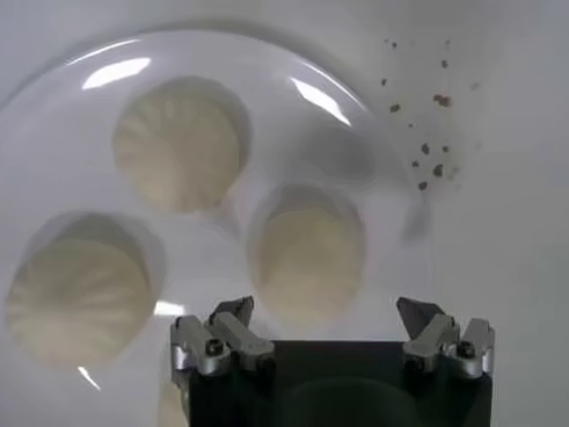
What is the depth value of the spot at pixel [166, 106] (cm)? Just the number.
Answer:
26.4
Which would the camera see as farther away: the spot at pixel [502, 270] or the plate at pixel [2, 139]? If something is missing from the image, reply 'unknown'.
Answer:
spot at pixel [502, 270]
